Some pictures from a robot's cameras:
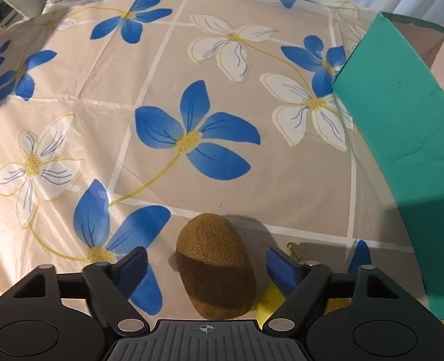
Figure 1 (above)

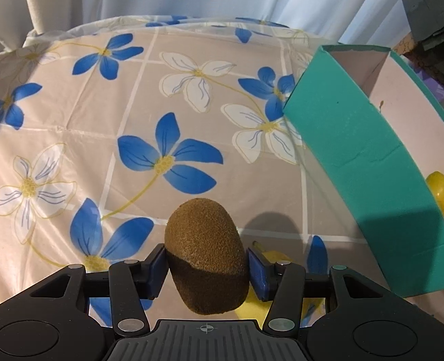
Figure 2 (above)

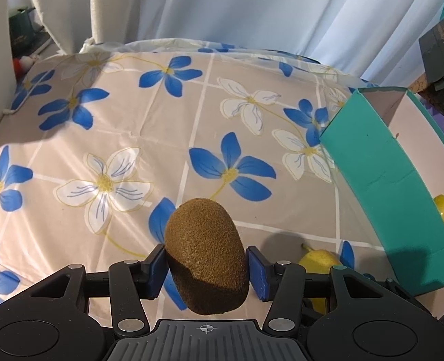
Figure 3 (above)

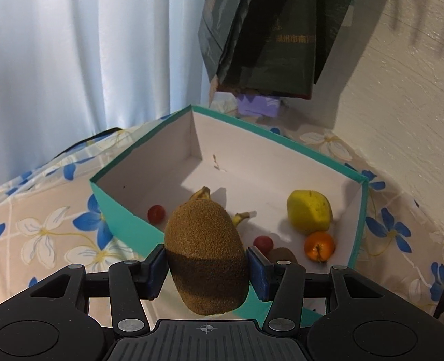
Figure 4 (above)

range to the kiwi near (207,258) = 0.12 metres
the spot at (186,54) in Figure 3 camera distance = 0.41 metres
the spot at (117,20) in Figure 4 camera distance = 0.37 metres
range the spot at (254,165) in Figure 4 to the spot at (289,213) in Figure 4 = 0.10 metres
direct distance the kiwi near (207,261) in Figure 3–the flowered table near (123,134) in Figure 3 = 0.23 metres
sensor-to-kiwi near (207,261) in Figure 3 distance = 0.12 metres
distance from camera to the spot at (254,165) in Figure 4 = 0.40 metres
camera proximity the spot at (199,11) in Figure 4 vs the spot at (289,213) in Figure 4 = the spot at (289,213) in Figure 4
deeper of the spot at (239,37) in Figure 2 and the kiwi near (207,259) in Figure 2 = the spot at (239,37) in Figure 2
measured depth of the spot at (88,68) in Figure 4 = 0.41 metres
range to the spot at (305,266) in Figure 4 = 0.32 metres
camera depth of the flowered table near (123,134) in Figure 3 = 0.30 metres
